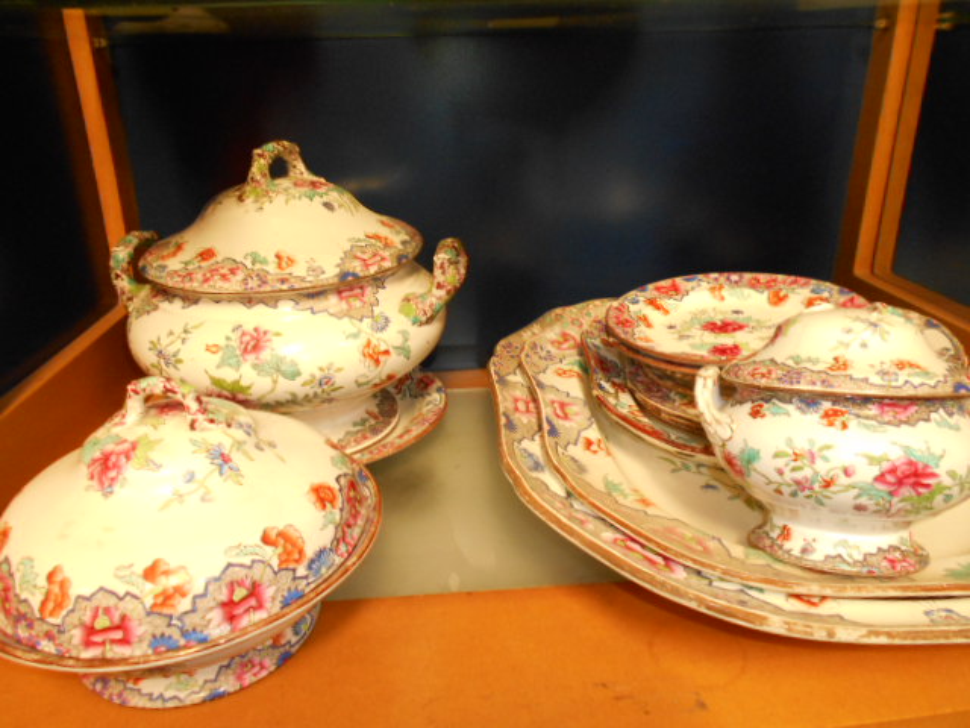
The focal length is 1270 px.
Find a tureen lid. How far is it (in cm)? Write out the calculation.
Location: (279, 235)
Edges: (146, 251), (409, 226)
Size in pixels = sqrt((409 - 146)^2 + (251 - 226)^2) = 264 px
Actual size: about 23.2 cm
Depth = focal length * actual size / size in pixels = 1270 * 23.2 / 264 = 111.6 cm
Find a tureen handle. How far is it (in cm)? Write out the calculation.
Location: (170, 395)
Edges: (126, 395), (240, 408)
Size in pixels = sqrt((240 - 126)^2 + (408 - 395)^2) = 115 px
Actual size: about 8.3 cm
Depth = focal length * actual size / size in pixels = 1270 * 8.3 / 115 = 91.7 cm
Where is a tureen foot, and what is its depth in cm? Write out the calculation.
Location: (205, 677)
Edges: (105, 698), (305, 640)
Size in pixels = sqrt((305 - 105)^2 + (698 - 640)^2) = 208 px
Actual size: about 15.1 cm
Depth = focal length * actual size / size in pixels = 1270 * 15.1 / 208 = 92.2 cm
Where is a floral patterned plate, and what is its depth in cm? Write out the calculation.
Location: (716, 313)
Edges: (607, 328), (864, 301)
Size in pixels = sqrt((864 - 607)^2 + (328 - 301)^2) = 258 px
Actual size: about 26.1 cm
Depth = focal length * actual size / size in pixels = 1270 * 26.1 / 258 = 128.5 cm
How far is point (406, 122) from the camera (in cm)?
133.9
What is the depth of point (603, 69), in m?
1.340
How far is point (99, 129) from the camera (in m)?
1.268
